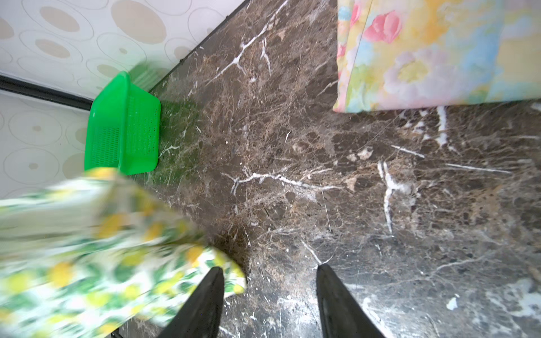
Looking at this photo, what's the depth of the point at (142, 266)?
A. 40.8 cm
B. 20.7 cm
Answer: B.
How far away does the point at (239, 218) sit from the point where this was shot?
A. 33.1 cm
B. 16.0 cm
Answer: A.
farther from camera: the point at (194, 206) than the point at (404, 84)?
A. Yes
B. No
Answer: A.
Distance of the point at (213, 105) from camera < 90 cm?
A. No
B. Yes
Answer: B.
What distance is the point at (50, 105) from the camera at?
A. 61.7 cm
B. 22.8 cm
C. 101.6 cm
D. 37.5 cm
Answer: A.
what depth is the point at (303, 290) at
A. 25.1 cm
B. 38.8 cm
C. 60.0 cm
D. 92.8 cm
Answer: A.
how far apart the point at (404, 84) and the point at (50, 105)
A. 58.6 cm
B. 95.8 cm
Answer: B.
